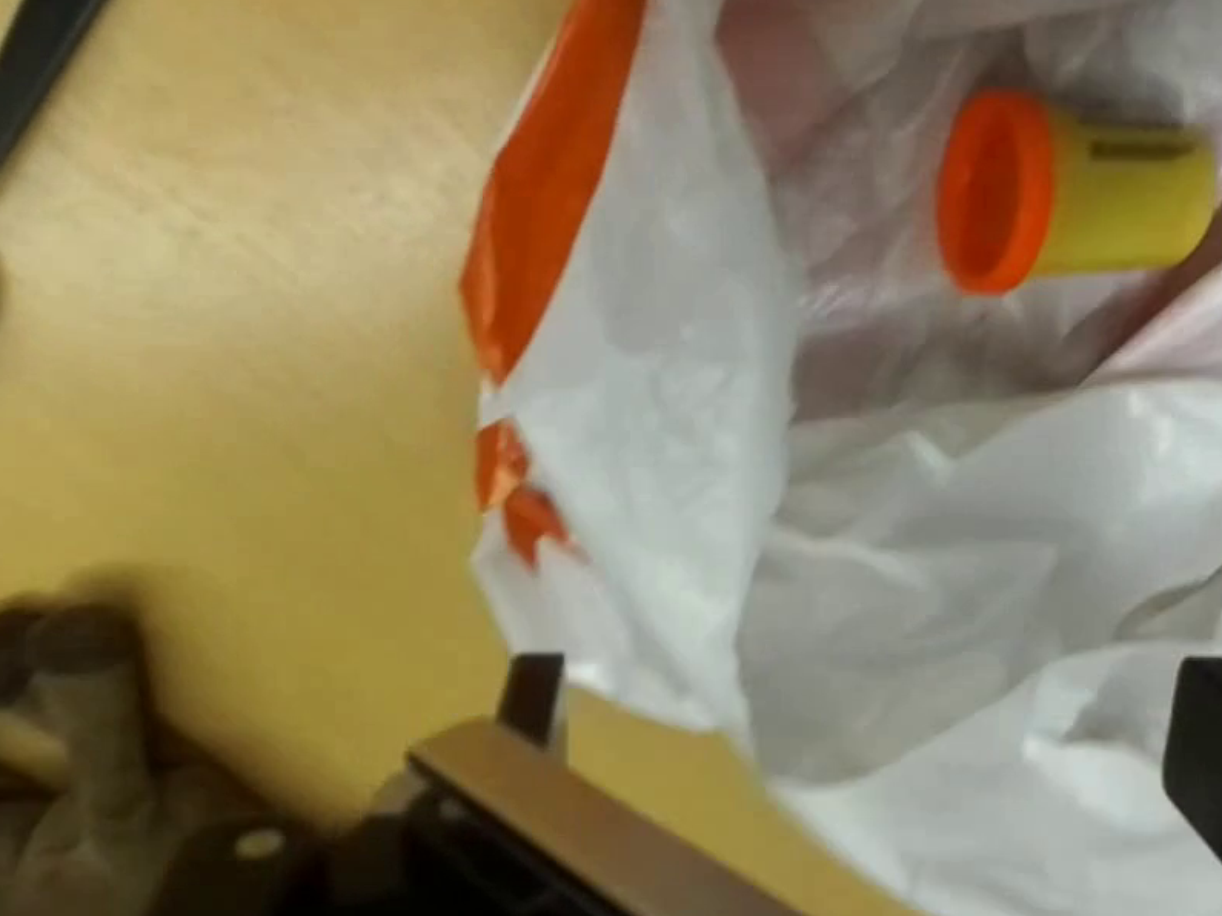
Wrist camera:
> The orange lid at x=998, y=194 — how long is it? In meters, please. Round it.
0.05 m
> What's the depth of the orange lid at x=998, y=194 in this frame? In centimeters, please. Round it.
30 cm
